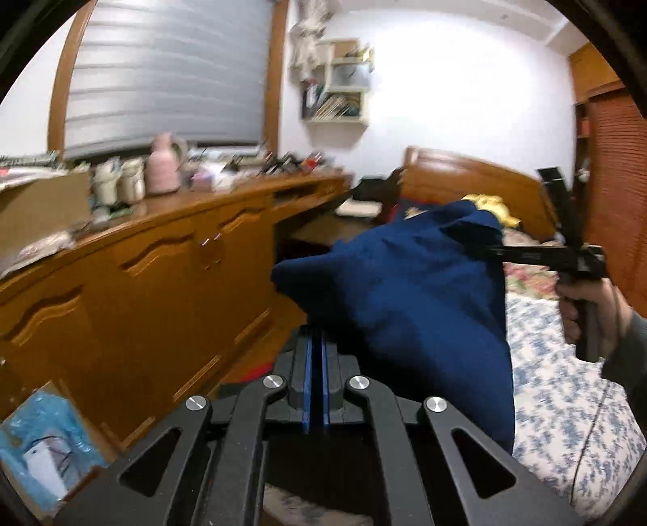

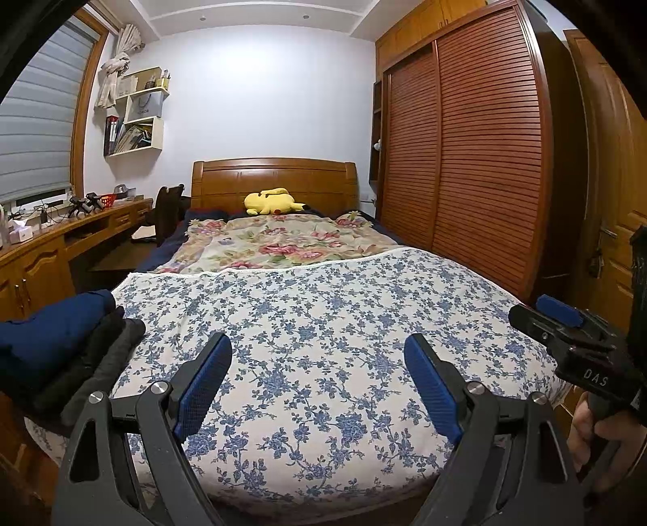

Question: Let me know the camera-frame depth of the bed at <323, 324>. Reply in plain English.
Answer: Relative to the camera, the bed at <323, 324> sits at a depth of 2.1 feet.

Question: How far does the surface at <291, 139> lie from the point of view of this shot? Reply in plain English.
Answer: Relative to the camera, the surface at <291, 139> sits at a depth of 6.3 feet.

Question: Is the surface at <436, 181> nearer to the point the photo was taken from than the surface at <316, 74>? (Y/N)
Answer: Y

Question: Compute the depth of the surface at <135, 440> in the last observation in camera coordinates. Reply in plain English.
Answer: From the lens, the surface at <135, 440> in the last observation is about 0.8 feet away.

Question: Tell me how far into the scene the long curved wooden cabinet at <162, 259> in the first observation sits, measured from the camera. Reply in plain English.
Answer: The long curved wooden cabinet at <162, 259> in the first observation has a depth from the camera of 1.9 feet.

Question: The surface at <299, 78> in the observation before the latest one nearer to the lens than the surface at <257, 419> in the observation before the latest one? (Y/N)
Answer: N

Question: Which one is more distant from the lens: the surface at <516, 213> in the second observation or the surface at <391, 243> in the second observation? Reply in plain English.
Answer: For the surface at <516, 213> in the second observation versus the surface at <391, 243> in the second observation, the deeper object is the surface at <391, 243> in the second observation.

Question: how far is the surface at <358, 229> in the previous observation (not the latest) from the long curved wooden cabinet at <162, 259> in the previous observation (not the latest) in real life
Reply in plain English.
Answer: The estimated distance from the surface at <358, 229> in the previous observation (not the latest) to the long curved wooden cabinet at <162, 259> in the previous observation (not the latest) is 3.4 feet.

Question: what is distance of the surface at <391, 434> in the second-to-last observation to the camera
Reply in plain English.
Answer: The surface at <391, 434> in the second-to-last observation has a depth from the camera of 0.2 feet.

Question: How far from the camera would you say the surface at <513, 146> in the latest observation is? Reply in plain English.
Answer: The surface at <513, 146> in the latest observation lies at roughly 2.1 feet from the camera.

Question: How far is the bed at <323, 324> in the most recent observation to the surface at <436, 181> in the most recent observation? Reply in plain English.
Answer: The segment joining the bed at <323, 324> in the most recent observation and the surface at <436, 181> in the most recent observation has a length of 3.4 feet.

